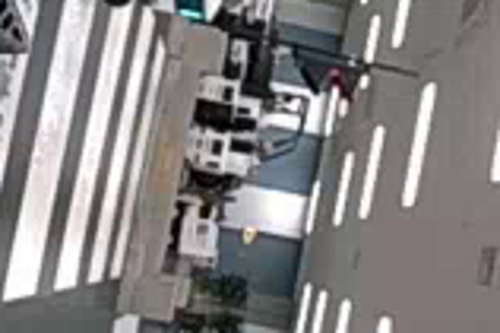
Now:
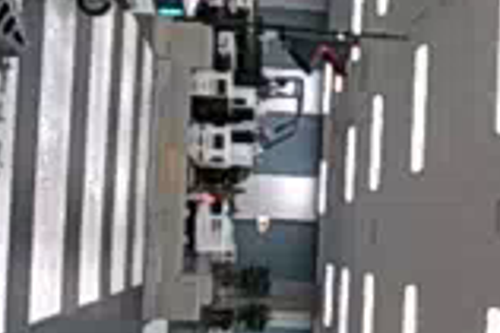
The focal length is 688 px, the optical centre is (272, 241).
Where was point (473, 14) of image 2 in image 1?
[485, 61]
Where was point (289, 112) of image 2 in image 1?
[291, 129]
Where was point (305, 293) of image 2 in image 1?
[280, 309]
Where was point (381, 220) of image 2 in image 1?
[365, 248]
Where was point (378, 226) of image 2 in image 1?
[361, 253]
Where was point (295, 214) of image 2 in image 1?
[282, 229]
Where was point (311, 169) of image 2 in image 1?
[304, 188]
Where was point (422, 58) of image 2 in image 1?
[429, 96]
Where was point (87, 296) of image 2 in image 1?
[64, 281]
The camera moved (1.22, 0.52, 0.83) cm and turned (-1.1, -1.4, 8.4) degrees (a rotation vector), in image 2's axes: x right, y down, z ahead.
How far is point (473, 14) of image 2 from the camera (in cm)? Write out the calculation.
Match in image 1: (485, 61)
Lens distortion: small
With the camera's turn undone = (485, 61) rotated by (1.1, 1.4, -8.4) degrees = (475, 15)
Disparity in x = 475 - 473 = 2 px, too small to triangulate
Depth ≈ 540.2 cm
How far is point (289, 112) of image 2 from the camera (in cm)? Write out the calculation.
Match in image 1: (291, 129)
Lens distortion: small
With the camera's turn undone = (291, 129) rotated by (1.1, 1.4, -8.4) degrees = (290, 113)
Disparity in x = 290 - 289 = 1 px, too small to triangulate
Depth ≈ 1336.8 cm
